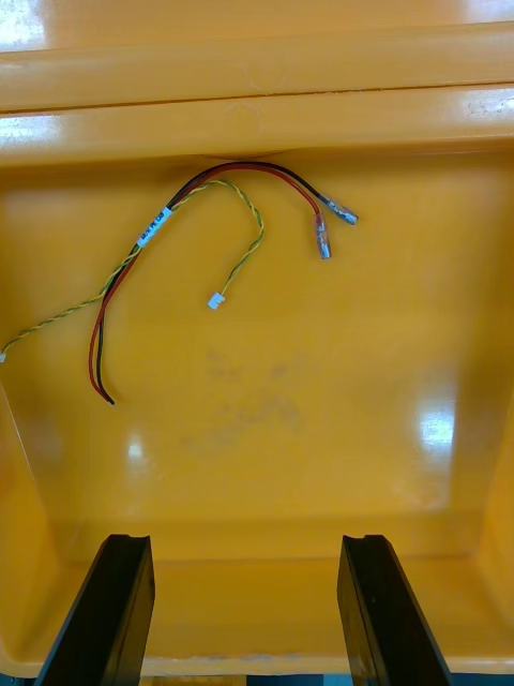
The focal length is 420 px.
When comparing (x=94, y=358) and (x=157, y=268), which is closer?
(x=157, y=268)

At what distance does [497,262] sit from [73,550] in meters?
0.33

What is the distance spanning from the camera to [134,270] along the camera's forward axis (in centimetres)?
21.7

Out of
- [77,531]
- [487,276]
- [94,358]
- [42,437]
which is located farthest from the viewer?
[77,531]

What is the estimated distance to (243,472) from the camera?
0.885ft

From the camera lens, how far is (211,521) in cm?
28.7

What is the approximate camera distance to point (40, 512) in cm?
28.4

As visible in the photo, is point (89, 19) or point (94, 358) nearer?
point (89, 19)

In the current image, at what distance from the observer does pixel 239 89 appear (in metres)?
0.13

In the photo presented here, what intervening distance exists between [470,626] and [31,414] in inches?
11.92

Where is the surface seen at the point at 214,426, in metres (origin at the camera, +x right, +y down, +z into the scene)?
(-0.020, 0.050, 0.255)

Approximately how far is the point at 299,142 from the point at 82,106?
0.225ft

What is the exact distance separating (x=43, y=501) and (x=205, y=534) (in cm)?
11.2

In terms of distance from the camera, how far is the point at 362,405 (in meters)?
0.25

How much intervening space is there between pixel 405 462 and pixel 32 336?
23.5cm

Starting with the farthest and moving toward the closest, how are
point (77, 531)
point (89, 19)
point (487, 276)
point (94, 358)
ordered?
point (77, 531), point (94, 358), point (487, 276), point (89, 19)

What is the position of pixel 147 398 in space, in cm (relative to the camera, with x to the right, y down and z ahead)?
(-5.9, 3.2, 24.8)

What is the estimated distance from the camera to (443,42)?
0.402 feet

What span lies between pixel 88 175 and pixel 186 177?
47 millimetres

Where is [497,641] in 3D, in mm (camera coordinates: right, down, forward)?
(152, 182, 255)

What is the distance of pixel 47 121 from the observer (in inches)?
5.19

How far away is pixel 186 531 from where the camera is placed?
291mm

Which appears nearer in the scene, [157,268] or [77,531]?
[157,268]
